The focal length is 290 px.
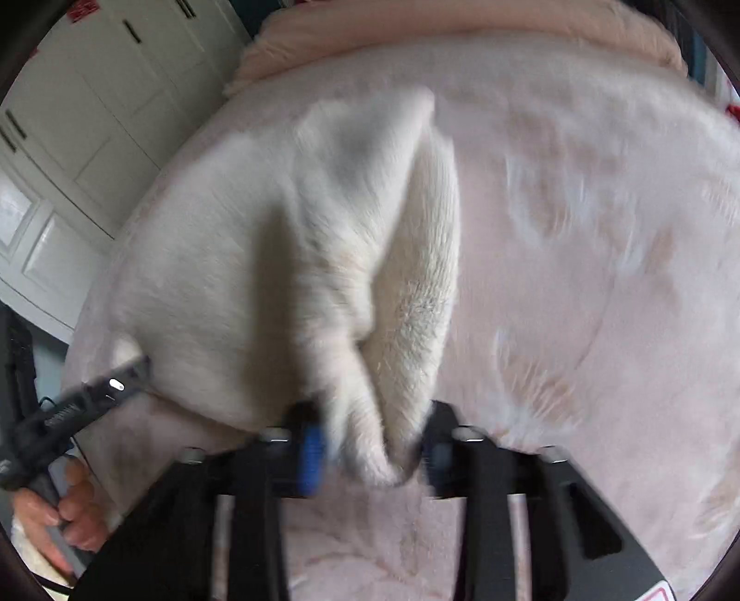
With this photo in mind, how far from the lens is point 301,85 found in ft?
1.422

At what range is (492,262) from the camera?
0.516 feet

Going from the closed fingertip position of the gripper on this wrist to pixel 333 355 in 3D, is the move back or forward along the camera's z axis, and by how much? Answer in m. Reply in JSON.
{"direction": "back", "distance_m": 0.038}

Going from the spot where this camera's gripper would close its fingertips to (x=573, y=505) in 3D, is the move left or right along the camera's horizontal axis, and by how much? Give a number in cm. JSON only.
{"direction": "right", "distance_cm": 4.8}

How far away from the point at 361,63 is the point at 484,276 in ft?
1.778

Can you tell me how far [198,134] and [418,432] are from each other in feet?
2.657

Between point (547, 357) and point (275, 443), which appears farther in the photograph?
point (547, 357)

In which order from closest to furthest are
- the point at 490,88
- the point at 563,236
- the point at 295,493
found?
the point at 295,493 < the point at 563,236 < the point at 490,88

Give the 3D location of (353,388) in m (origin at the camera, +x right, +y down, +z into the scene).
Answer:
(-0.005, 0.024, 0.087)

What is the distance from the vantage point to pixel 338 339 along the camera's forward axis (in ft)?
0.309

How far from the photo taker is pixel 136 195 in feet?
2.766

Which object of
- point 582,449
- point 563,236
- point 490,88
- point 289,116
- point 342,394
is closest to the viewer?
point 342,394

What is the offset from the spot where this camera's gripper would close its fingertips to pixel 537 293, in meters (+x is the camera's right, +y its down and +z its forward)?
(0.095, -0.046, 0.015)

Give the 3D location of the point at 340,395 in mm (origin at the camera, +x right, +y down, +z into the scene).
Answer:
(-9, 26, 84)

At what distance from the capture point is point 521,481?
62 millimetres

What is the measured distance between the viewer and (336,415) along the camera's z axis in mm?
82

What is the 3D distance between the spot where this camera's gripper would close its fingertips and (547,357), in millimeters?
95

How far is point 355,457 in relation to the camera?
0.077 m

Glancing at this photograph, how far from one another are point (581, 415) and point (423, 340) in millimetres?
115

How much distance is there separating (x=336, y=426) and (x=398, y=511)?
0.079 metres

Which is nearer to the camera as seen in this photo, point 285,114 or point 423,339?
point 423,339

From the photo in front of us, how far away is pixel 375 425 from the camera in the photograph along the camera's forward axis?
3.24 inches

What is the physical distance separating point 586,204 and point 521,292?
0.108m

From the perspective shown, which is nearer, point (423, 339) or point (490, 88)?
point (423, 339)

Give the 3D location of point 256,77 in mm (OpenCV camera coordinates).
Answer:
(-352, -725, 620)

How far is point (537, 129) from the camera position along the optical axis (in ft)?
0.629
